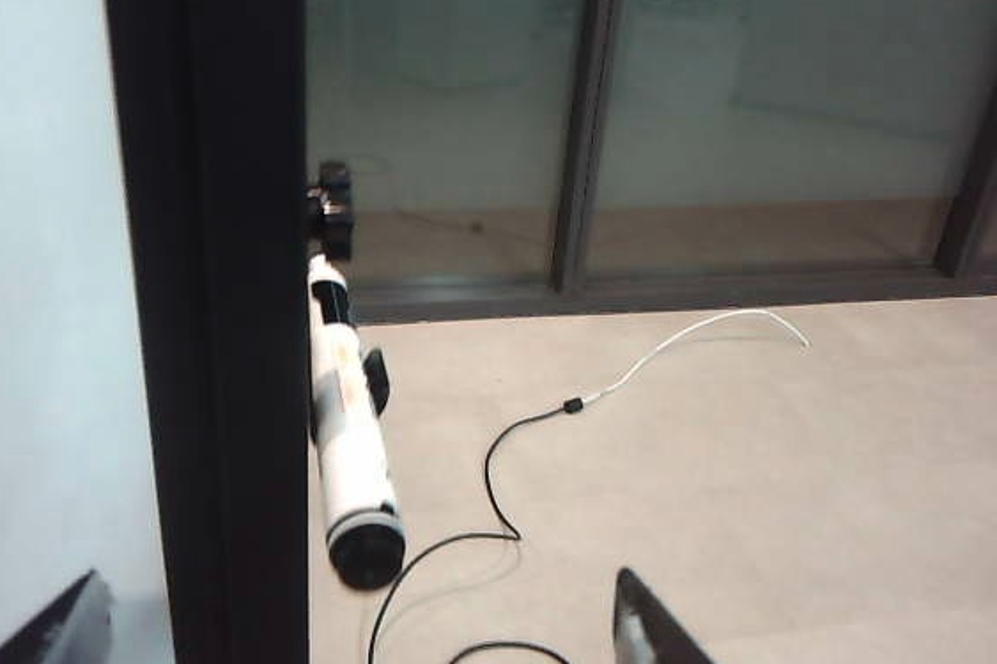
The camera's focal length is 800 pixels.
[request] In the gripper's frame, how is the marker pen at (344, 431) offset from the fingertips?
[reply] Left 15 mm / down 46 mm / forward 75 mm.
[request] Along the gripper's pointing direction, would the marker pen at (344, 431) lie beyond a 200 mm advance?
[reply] No.
